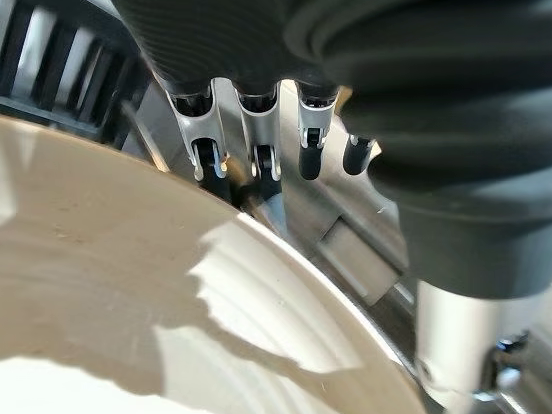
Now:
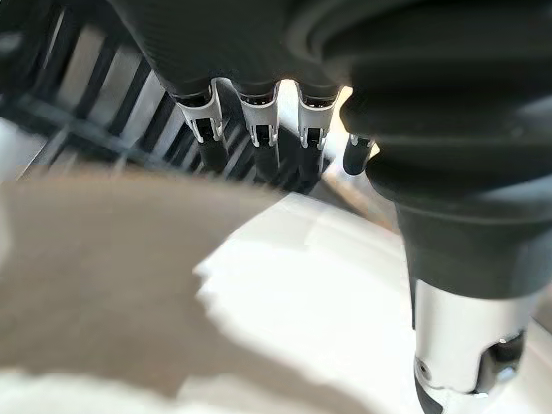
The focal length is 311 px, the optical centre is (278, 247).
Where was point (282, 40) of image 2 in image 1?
on the gripper
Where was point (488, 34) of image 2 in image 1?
on the gripper
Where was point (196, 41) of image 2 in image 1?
on the gripper
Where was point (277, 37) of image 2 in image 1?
on the gripper
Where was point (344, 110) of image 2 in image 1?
on the gripper
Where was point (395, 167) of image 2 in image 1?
on the gripper
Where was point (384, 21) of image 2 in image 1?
on the gripper
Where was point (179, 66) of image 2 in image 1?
on the gripper
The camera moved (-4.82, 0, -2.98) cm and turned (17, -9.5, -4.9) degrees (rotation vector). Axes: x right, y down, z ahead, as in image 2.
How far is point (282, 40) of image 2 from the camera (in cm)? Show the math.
Same point in image 1: it moves with the camera, so can't triangulate
Estimated depth ≈ 6.5 cm
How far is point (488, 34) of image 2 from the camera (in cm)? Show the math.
Same point in image 1: it moves with the camera, so can't triangulate
Estimated depth ≈ 4.0 cm
